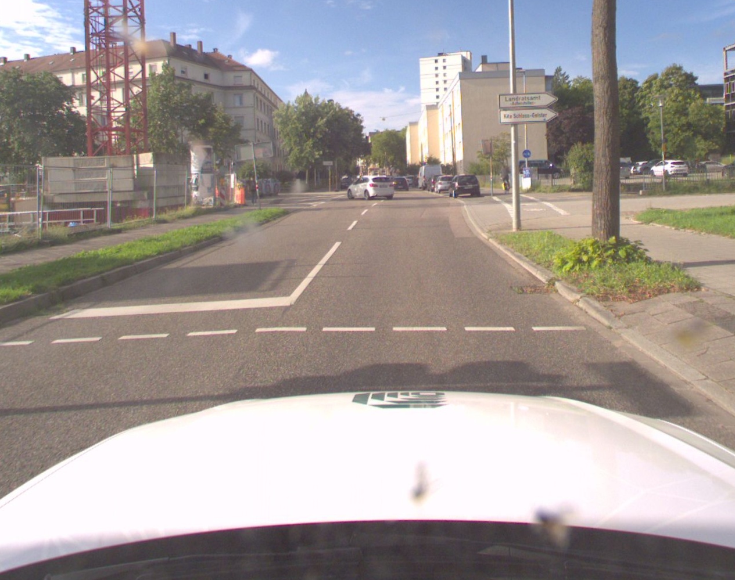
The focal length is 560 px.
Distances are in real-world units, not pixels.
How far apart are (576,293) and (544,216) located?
11.1 meters

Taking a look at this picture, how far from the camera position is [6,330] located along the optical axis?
22.4 feet

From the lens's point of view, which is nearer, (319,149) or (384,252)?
(384,252)

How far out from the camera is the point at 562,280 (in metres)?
7.57

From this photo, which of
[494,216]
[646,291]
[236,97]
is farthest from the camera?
[236,97]

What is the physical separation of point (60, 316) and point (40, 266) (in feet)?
11.7

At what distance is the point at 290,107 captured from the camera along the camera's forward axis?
6197 cm

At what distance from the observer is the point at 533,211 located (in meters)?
19.4

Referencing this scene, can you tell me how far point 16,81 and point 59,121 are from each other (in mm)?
4466

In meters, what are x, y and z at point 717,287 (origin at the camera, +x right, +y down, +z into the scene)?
(3.99, -0.03, 6.37)

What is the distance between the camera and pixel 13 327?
6957mm

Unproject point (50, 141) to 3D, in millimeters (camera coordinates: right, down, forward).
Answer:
(-22314, -10373, 39472)

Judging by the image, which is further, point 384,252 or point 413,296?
point 384,252

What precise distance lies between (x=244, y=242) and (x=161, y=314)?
7935 mm

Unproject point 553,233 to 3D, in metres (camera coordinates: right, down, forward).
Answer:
(4.14, -1.25, 12.32)

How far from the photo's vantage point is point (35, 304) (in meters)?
7.95

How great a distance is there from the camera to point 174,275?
10.2 m

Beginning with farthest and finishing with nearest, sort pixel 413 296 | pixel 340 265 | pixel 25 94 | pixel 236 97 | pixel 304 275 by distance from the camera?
pixel 236 97 > pixel 25 94 > pixel 340 265 > pixel 304 275 > pixel 413 296

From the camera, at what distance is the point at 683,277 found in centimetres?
675

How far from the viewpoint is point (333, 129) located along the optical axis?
6159cm

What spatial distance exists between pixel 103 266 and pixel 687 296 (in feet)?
30.5

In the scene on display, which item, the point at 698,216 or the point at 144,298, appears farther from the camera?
the point at 698,216

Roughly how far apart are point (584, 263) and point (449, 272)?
2.16 m
